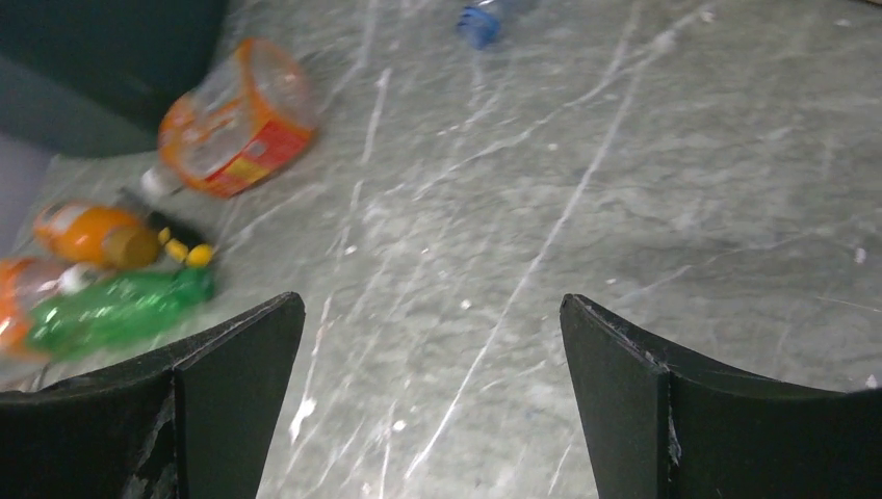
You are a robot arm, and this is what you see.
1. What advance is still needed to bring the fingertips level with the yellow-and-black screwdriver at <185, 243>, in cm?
Approximately 18.4 centimeters.
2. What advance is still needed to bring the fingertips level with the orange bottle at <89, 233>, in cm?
Approximately 20.3 centimeters.
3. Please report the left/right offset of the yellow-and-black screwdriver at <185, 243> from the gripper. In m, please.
0.236 meters left, more or less.
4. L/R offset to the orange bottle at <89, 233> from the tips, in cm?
Just about 34.0 centimeters left.
